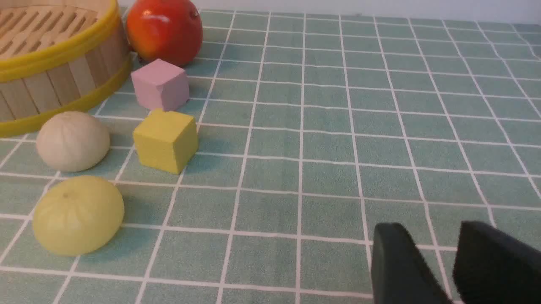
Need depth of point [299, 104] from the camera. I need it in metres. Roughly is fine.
0.39 m.
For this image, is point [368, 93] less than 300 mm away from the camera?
No.
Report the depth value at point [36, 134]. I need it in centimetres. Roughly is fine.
34 cm.
